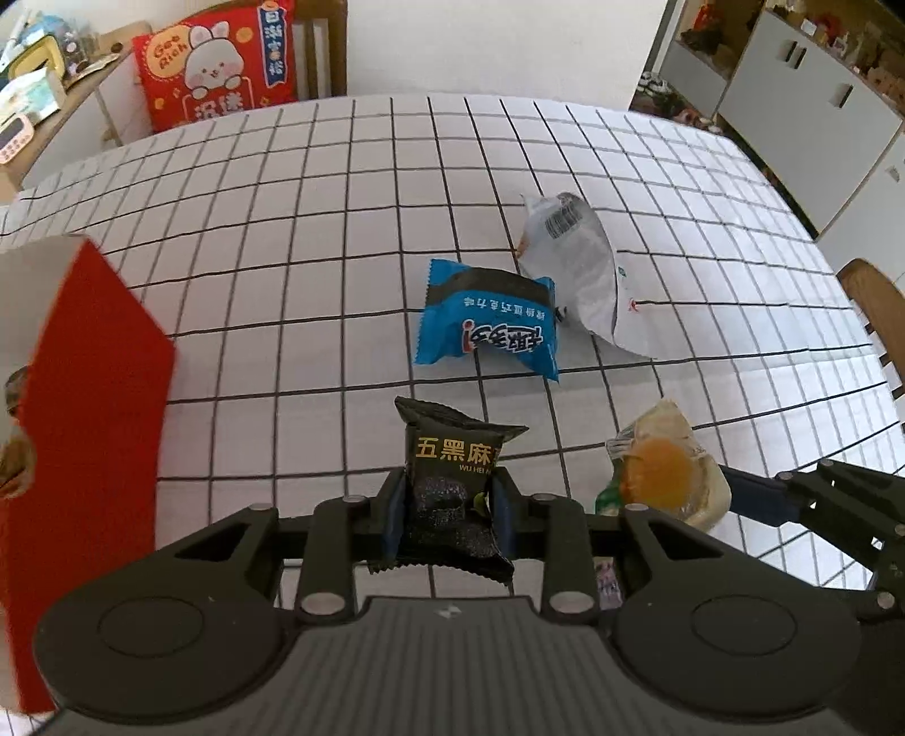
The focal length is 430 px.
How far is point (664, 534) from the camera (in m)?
0.080
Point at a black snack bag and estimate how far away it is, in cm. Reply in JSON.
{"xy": [451, 450], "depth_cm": 14.8}
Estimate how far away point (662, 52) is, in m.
1.838
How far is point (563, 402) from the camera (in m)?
0.230
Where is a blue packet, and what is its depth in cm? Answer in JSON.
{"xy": [504, 310], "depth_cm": 20.7}
